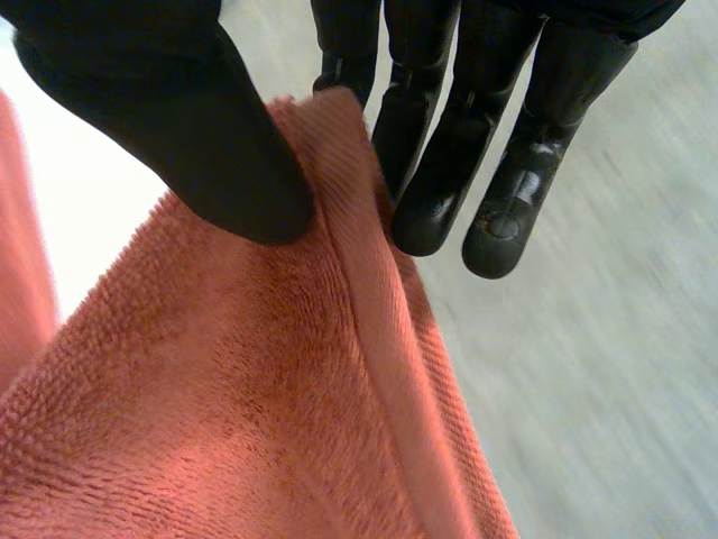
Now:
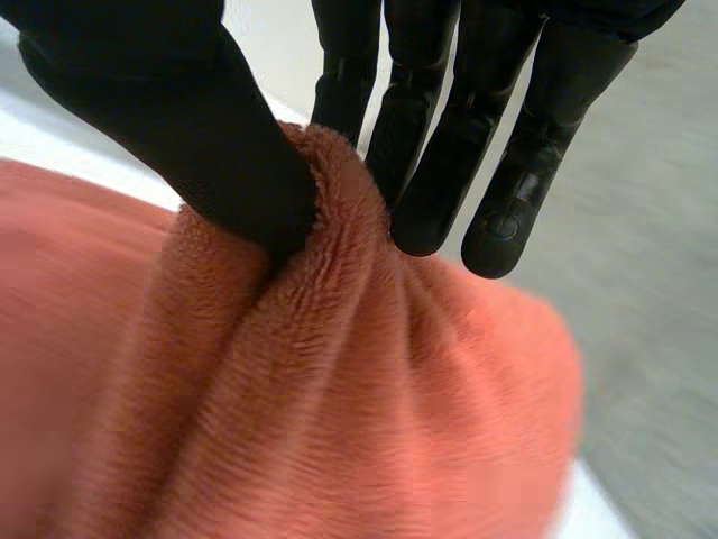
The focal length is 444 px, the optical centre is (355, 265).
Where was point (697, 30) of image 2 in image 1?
out of view
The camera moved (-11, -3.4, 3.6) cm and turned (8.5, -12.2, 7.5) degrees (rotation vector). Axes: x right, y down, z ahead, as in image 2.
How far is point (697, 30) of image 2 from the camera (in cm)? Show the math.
Same point in image 1: out of view, so can't triangulate
Depth: about 53.4 cm
